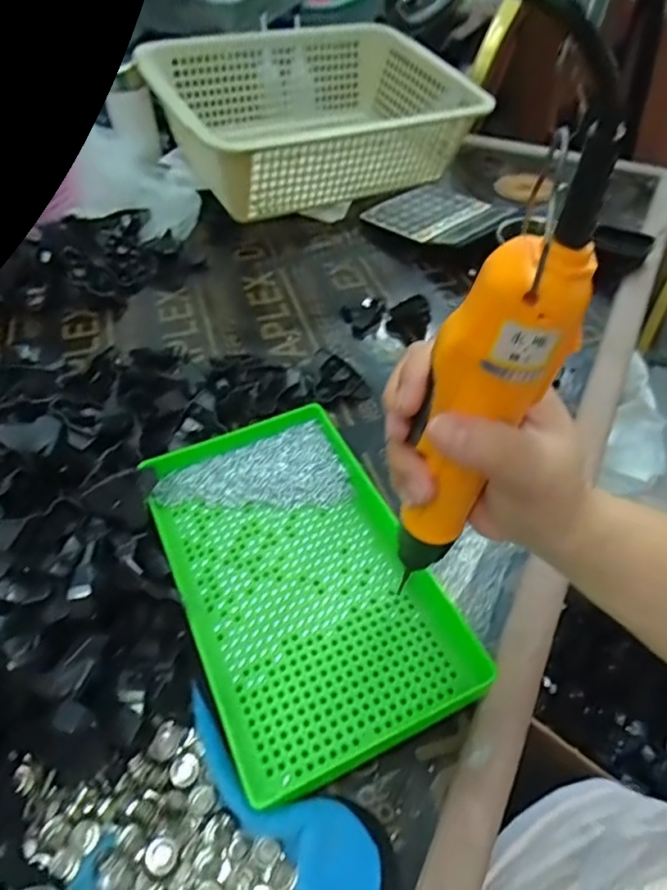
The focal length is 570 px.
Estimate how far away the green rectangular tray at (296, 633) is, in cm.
38.4
